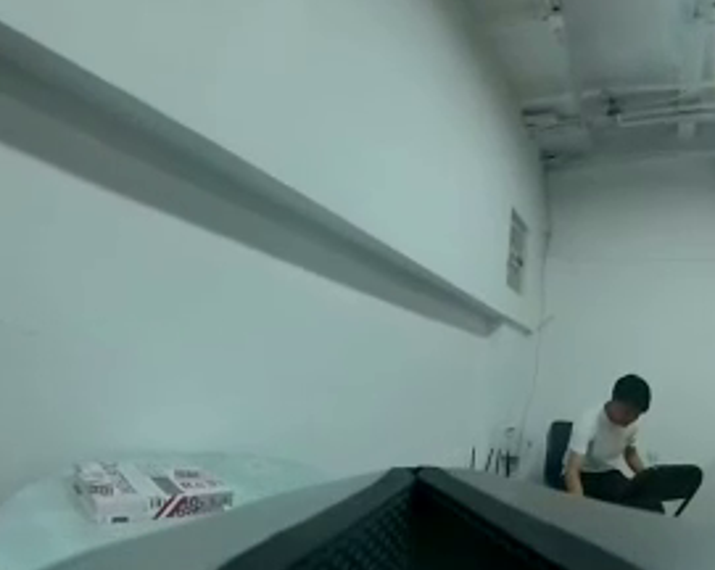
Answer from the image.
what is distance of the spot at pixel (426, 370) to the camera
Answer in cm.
I'd estimate 197 cm.
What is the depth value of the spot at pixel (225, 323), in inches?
I'd say 43 in.
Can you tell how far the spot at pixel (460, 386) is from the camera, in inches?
Depth: 90 in.
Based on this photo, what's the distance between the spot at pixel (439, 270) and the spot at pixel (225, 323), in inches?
39 in
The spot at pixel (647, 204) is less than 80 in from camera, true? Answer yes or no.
No.
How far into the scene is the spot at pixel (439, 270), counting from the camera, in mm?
Depth: 1726 mm.
